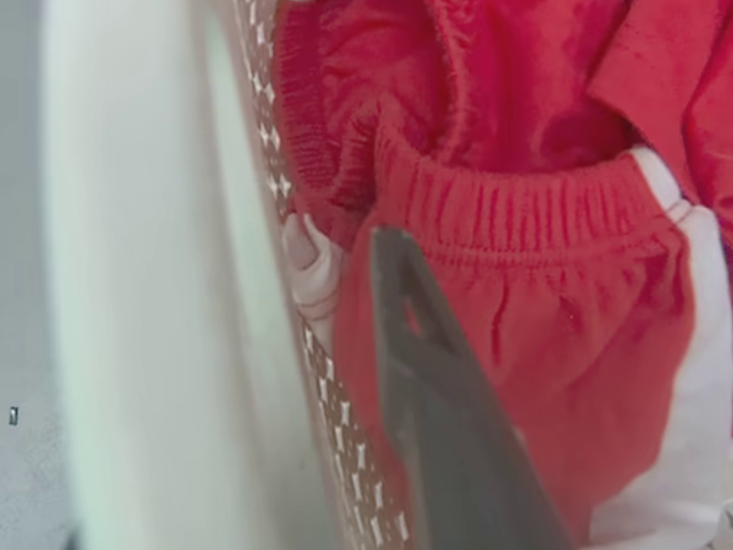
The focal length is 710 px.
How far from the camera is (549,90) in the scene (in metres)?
0.18

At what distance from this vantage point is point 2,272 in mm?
421

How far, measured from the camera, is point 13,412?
0.42 meters

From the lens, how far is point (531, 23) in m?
0.18

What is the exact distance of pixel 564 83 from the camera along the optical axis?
181 millimetres
